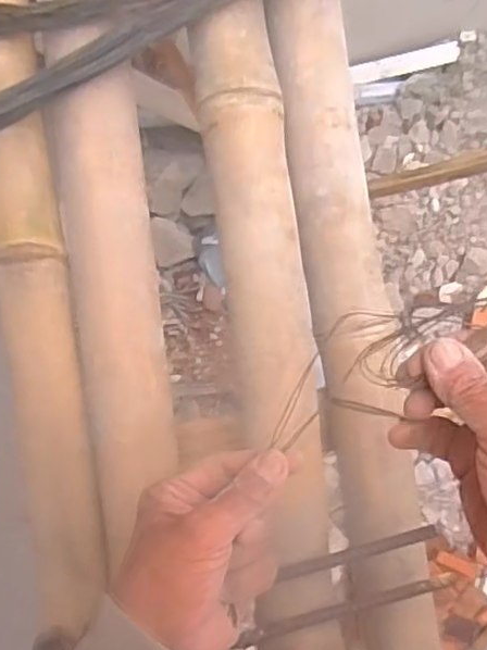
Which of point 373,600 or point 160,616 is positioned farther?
point 373,600

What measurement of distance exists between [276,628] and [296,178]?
33.7 centimetres

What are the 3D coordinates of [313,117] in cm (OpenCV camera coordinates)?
(5.1, -14.9, 52.0)

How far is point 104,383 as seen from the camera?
19.04 inches

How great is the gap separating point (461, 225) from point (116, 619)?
2.237m

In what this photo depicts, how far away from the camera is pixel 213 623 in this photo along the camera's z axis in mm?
348

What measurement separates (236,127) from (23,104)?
0.148 metres

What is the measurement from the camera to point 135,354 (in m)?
0.486

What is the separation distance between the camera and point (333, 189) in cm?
51.8

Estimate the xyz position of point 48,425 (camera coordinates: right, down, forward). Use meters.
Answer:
(-0.141, 0.074, 0.474)

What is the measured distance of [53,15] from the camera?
49.7 centimetres

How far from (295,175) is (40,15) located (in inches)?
8.22

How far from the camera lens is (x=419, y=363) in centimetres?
34.8

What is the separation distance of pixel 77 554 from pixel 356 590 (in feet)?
0.685

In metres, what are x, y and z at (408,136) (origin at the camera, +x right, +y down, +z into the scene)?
(0.553, -0.618, 2.368)

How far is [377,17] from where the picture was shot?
7.259 ft

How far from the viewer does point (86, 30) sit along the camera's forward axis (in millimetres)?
504

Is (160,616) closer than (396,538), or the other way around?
(160,616)

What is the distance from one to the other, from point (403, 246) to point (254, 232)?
194.8 centimetres

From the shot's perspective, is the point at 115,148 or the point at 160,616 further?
the point at 115,148

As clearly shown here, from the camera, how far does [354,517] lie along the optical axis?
510 millimetres
